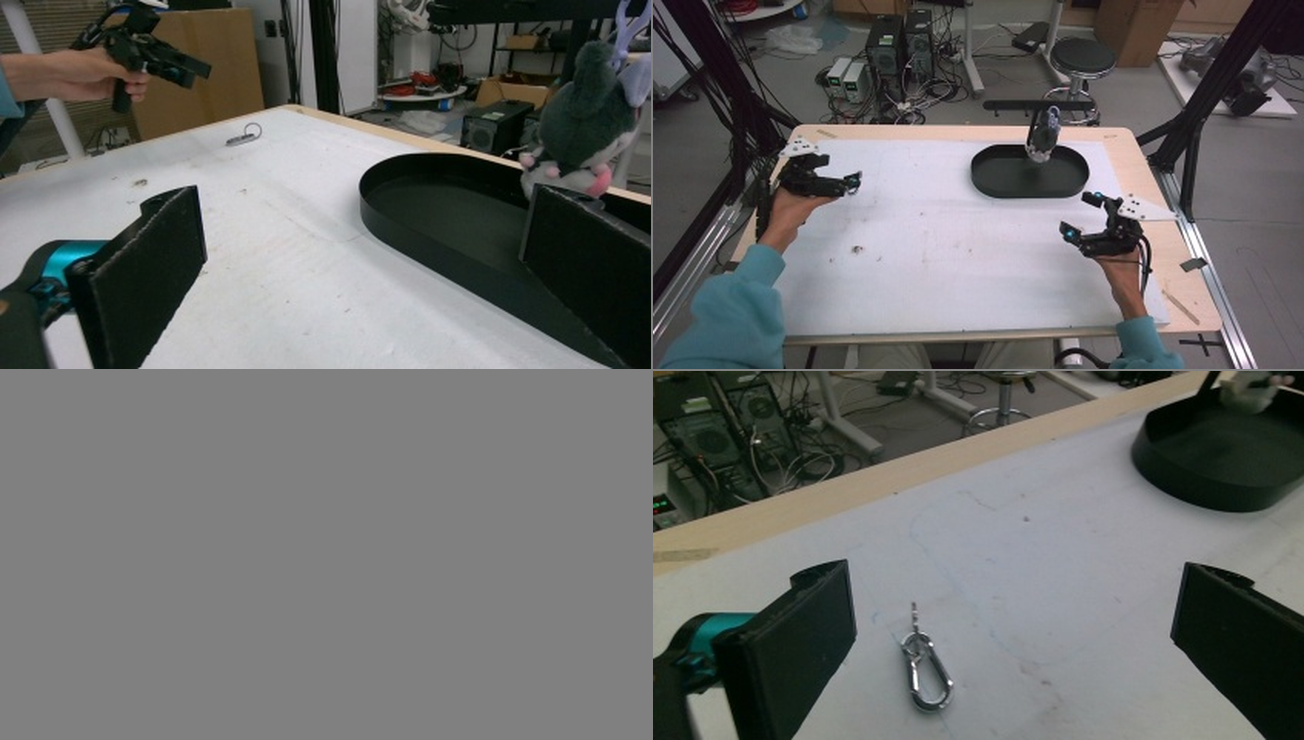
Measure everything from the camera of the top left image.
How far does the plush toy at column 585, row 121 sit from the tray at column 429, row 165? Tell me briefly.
Best guess: 7.2 in.
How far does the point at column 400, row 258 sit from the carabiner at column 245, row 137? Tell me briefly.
Best guess: 15.1 in.
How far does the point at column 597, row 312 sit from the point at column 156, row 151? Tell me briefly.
Best guess: 23.7 in.
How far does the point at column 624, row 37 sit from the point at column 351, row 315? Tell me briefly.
Best guess: 9.6 in.
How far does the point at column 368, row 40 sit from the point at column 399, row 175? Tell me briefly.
Best guess: 95.2 in.
